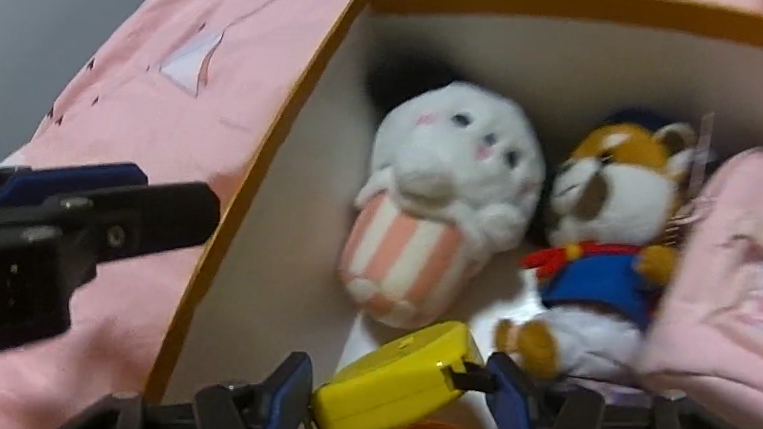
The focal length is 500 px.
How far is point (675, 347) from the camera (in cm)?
16.0
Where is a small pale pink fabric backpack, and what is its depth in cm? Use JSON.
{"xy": [754, 327], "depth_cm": 15.4}
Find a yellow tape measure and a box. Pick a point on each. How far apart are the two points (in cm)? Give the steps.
Yellow tape measure: pixel (398, 384), depth ≈ 12.8 cm
Box: pixel (576, 56), depth ≈ 19.8 cm
Gap across the image ≈ 14.2 cm
Depth gap = 19.8 - 12.8 = 7.0 cm
Total distance = √(gap across the image² + depth gap²) = √(14.2² + 7.0²) = 15.8 cm
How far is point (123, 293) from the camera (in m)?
0.247
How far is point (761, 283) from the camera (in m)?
0.162
